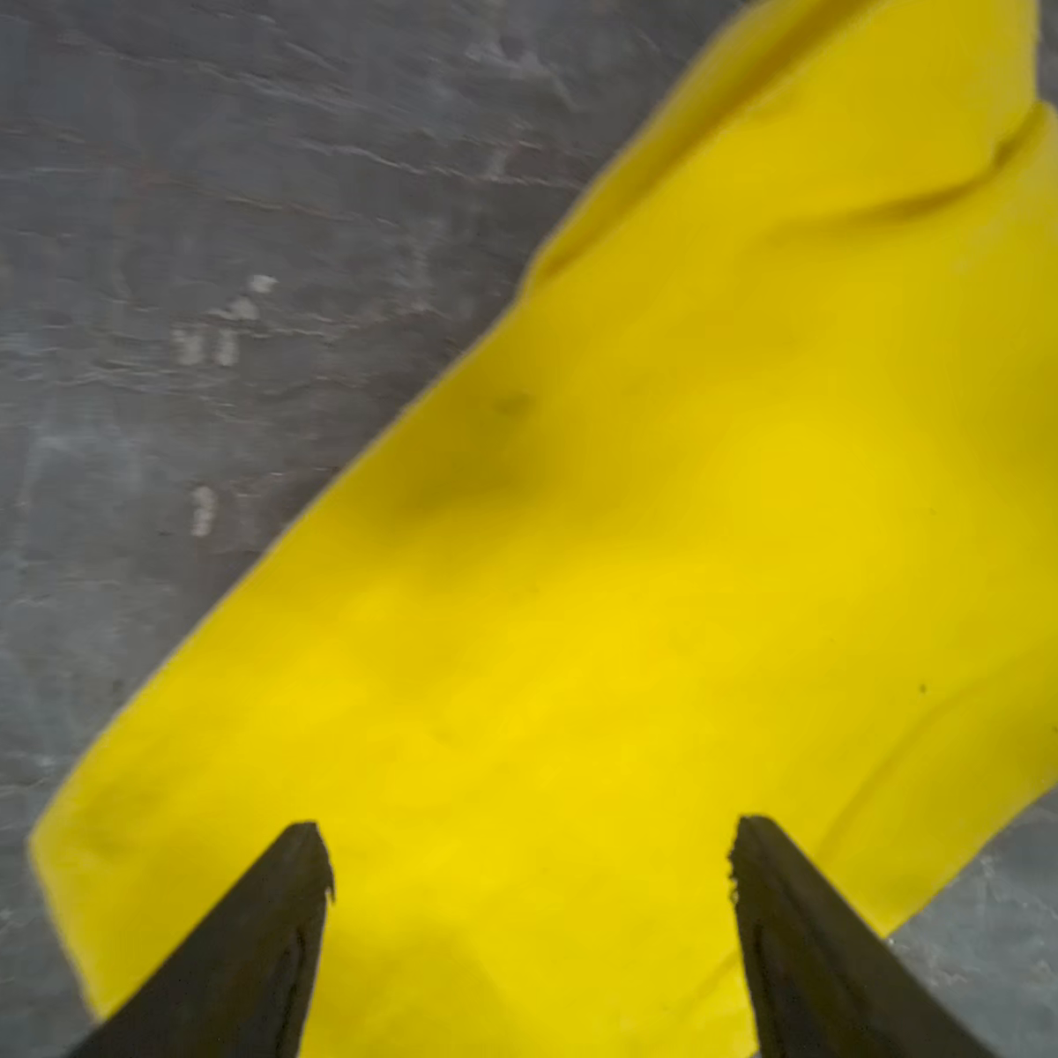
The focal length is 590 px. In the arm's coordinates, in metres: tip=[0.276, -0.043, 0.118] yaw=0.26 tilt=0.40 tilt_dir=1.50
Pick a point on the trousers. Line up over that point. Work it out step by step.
Trousers: at (715, 548)
Where the gripper would land: (474, 678)
Offset right in the image ≈ 0.072 m
Offset up in the image ≈ 0.036 m
Image right, in the arm's axes = (cos(yaw), sin(yaw)) = (cos(0.26), sin(0.26)) = (0.966, 0.257)
Image up, in the arm's axes = (-sin(yaw), cos(yaw)) = (-0.257, 0.966)
Move = offset right * image right + offset up * image up = 0.072 * (0.966, 0.257) + 0.036 * (-0.257, 0.966) = (0.060, 0.053) m
New position = tip + move = (0.276, -0.043) + (0.060, 0.053) = (0.336, 0.010) m
Length of the move = sqrt(0.060^2 + 0.053^2) = 0.080 m
Lined up to begin with (within 0.02 m)? 0.080 >= 0.02, so no
